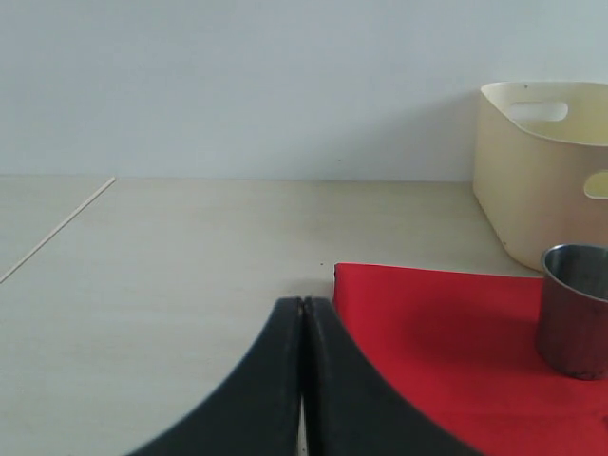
Measured point to point, the bin @ (542, 171) and the cup @ (575, 308) are 6.2 inches apart.
In this image, the depth of the cup @ (575, 308) is roughly 13.0 inches.
The depth of the bin @ (542, 171) is 17.4 inches.
